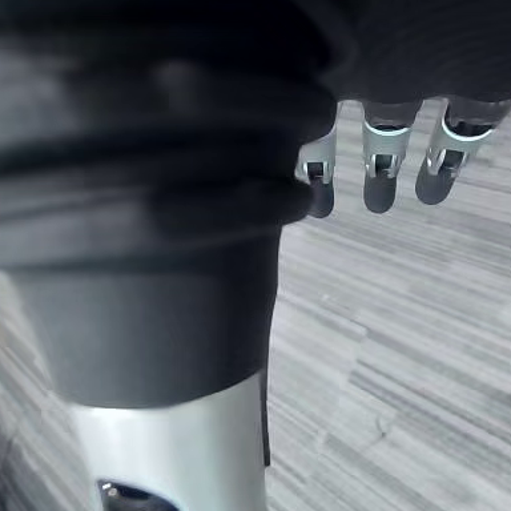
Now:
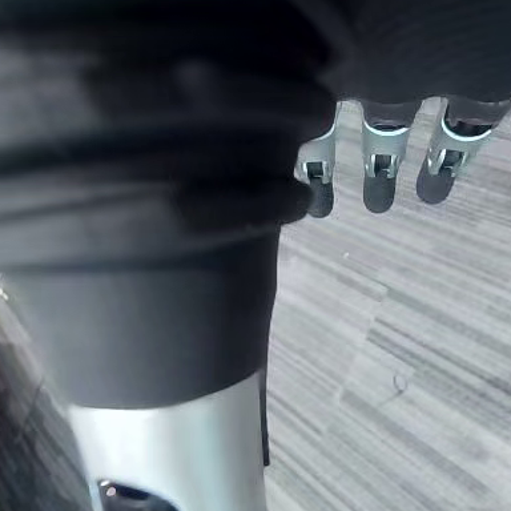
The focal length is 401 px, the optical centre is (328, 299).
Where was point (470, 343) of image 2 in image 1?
[449, 384]
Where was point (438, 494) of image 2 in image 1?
out of view
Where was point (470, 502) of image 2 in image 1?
out of view
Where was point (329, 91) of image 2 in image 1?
on the gripper
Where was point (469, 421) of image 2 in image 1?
[453, 463]
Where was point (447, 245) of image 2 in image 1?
[422, 286]
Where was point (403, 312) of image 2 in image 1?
[383, 353]
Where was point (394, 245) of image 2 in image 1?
[371, 287]
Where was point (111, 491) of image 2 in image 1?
on the gripper
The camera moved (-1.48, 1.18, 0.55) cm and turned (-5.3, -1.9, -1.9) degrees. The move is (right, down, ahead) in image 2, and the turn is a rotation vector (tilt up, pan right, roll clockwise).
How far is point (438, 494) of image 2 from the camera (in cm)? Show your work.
In image 1: out of view, so can't triangulate
Depth by eye ≈ 64.5 cm
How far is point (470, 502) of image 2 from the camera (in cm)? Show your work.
In image 1: out of view, so can't triangulate
Depth by eye ≈ 61.8 cm
